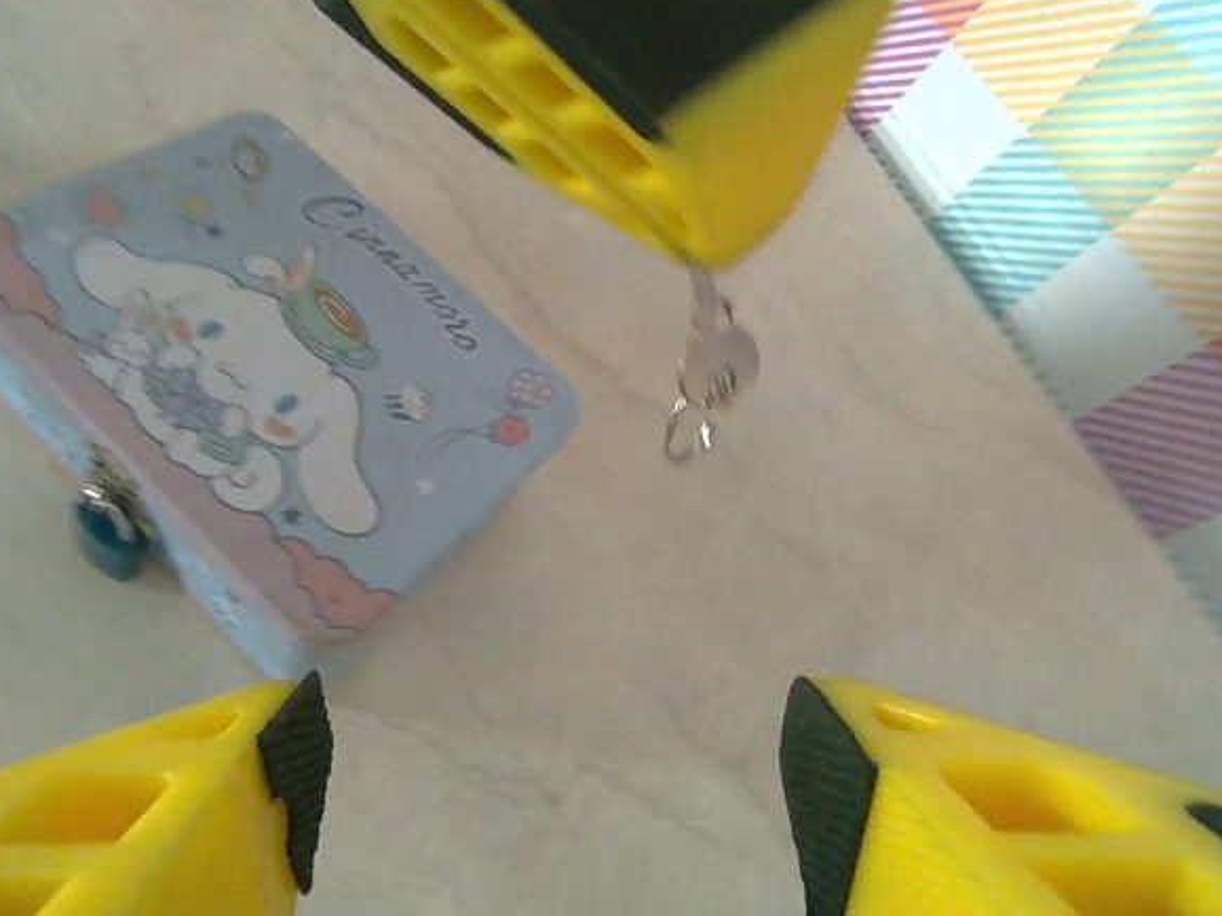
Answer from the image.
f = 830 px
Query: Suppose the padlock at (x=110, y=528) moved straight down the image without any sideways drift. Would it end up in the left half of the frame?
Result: Yes
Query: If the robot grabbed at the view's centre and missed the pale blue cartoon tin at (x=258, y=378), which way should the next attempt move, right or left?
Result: Left
